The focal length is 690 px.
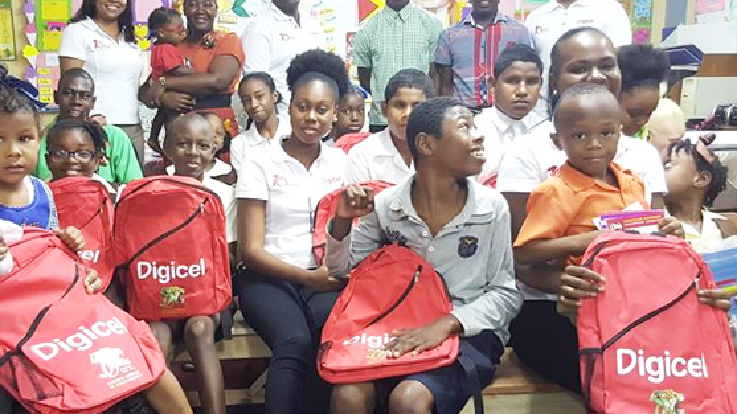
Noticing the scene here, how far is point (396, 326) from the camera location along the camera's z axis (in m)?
1.73

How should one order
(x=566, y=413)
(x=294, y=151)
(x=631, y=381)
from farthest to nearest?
1. (x=294, y=151)
2. (x=566, y=413)
3. (x=631, y=381)

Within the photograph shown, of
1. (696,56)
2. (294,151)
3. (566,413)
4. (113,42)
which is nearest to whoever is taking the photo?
(566,413)

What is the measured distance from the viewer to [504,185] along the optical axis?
2137 mm

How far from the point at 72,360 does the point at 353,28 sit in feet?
16.3

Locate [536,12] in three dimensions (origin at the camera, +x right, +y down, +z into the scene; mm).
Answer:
(885, -1034, 3777)

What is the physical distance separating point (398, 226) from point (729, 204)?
338 cm

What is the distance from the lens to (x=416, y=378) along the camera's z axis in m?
1.64

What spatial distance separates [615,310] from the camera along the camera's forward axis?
1.64m

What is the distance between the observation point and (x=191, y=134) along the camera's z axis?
92.1 inches

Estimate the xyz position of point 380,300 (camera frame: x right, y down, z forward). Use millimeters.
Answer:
(28, 240, 1765)

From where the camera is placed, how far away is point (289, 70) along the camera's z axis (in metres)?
2.88

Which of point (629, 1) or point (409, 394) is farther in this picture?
point (629, 1)

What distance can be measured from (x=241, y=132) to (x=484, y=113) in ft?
3.67

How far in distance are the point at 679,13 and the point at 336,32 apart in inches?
120

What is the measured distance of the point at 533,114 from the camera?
9.05 feet

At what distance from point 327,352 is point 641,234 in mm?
807

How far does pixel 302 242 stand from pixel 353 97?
1.18 meters

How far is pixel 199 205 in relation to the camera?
202 cm

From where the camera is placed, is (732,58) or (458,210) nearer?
(458,210)

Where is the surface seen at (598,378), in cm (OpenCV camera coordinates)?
(51, 39, 160)

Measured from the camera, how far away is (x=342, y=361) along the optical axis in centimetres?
165

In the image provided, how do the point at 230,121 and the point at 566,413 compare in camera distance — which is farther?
the point at 230,121
